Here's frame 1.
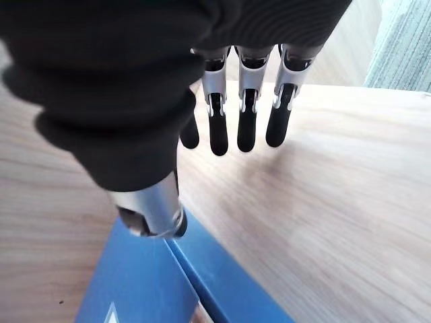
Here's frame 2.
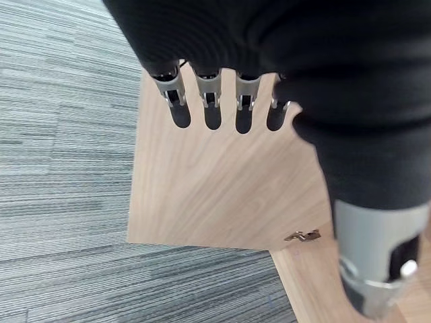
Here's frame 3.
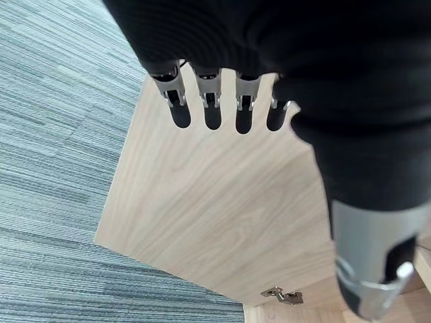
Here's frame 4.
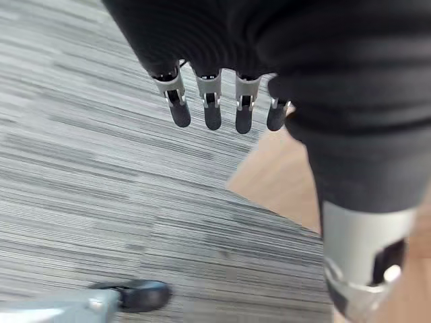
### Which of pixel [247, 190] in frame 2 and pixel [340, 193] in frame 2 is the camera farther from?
Pixel [247, 190] in frame 2

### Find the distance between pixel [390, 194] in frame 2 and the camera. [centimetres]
6.8 cm

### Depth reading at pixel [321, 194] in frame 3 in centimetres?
25.6 cm

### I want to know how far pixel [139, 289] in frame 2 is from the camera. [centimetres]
44.0 cm

